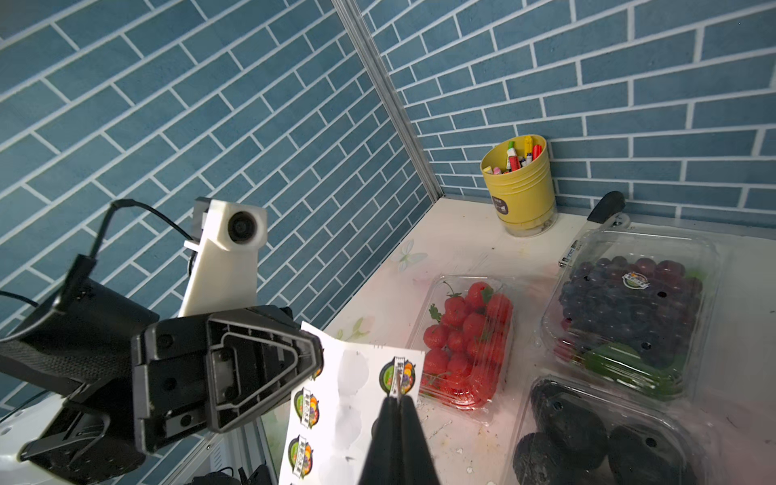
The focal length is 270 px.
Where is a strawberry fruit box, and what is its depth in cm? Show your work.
Position in the image: (462, 330)
Opposite edges: (441, 403), (484, 277)
Size in the image = sqrt((484 - 441)^2 + (403 - 277)^2) = 133 px
Physical size ≈ 19.7 cm
Distance = focal length * physical size / size in the image = 270 * 19.7 / 133 = 40.0 cm
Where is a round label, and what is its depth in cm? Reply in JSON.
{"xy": [499, 203], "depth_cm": 52.8}
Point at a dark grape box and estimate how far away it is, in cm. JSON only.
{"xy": [626, 319], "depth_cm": 30.8}
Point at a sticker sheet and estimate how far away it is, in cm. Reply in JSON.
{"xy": [338, 399], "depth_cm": 13.8}
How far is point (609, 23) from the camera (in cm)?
35.2
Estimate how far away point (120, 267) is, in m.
0.50
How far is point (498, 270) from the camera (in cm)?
54.9
